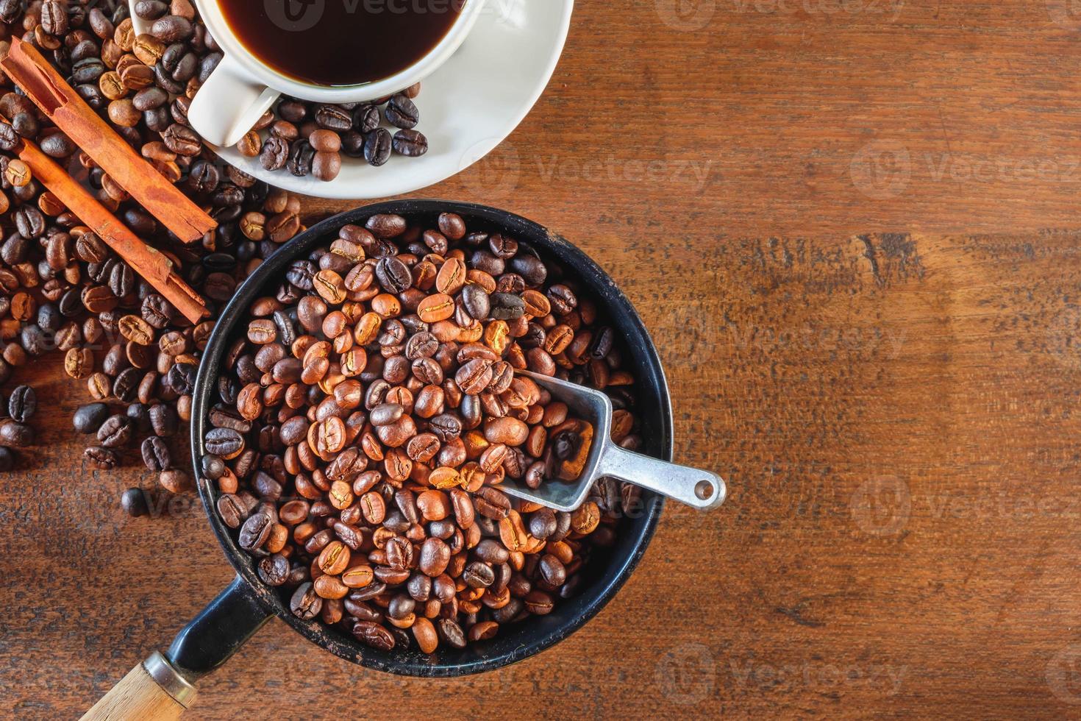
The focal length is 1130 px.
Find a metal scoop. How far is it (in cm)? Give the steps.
Position in the image: (614, 460)
Opposite edges: (517, 371), (722, 499)
Size in pixels = √((722 − 517)² + (499 − 371)²) = 242 px
True size ≈ 6.5 cm
Distance from the camera = focal length × true size ÷ size in pixels = 1130 × 6.5 ÷ 242 = 30.4 cm
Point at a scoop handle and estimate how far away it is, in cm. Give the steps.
Position in the image: (664, 477)
Opposite edges: (601, 457), (724, 496)
Size in pixels = √((724 − 601)² + (496 − 457)²) = 129 px
True size ≈ 3.4 cm
Distance from the camera = focal length × true size ÷ size in pixels = 1130 × 3.4 ÷ 129 = 29.8 cm
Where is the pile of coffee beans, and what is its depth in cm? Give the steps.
Position in the image: (414, 433)
Opposite edges: (385, 647), (446, 213)
Size in pixels = √((446 − 385)² + (647 − 213)²) = 438 px
True size ≈ 12.5 cm
Distance from the camera = focal length × true size ÷ size in pixels = 1130 × 12.5 ÷ 438 = 32.2 cm
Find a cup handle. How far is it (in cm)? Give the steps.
Position in the image: (228, 104)
Opposite edges: (201, 135), (252, 77)
Size in pixels = √((252 − 201)² + (135 − 77)²) = 77 px
True size ≈ 2.1 cm
Distance from the camera = focal length × true size ÷ size in pixels = 1130 × 2.1 ÷ 77 = 30.8 cm
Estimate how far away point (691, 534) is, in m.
0.364
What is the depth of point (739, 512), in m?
0.366
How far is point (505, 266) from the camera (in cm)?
33.1
